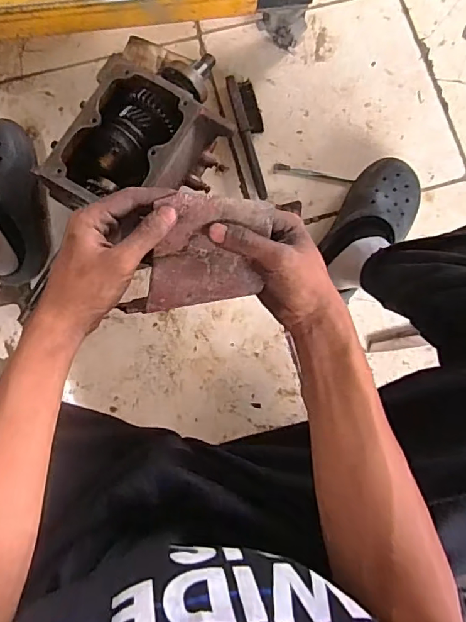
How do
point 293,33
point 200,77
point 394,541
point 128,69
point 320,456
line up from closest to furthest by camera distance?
point 394,541 < point 320,456 < point 128,69 < point 200,77 < point 293,33

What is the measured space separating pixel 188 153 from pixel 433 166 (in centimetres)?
47.2

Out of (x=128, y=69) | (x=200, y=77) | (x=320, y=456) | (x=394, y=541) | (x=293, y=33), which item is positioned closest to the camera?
(x=394, y=541)

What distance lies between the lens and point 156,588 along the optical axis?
0.329m

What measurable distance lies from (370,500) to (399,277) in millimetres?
309

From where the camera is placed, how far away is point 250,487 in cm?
44.7

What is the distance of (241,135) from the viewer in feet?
2.736

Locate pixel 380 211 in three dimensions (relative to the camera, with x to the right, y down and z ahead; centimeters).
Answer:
(23.6, -16.5, 78.0)

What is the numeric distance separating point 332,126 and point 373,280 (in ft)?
1.190

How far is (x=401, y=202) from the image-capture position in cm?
79.7

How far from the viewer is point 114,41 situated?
0.839 meters

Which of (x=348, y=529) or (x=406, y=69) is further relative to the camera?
(x=406, y=69)

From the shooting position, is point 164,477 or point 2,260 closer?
point 164,477

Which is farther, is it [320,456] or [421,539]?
[320,456]

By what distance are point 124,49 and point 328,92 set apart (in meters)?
0.389

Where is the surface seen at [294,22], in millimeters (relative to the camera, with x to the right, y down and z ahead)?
(107, -507, 795)

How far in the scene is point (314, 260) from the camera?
39.2cm

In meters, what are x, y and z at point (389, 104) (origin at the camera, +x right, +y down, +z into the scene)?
(0.290, -0.389, 0.876)

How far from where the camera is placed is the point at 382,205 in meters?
0.783

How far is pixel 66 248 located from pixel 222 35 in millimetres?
700

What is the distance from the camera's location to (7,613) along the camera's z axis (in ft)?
1.146

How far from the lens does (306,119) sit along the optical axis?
33.94 inches

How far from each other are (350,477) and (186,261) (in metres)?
0.209
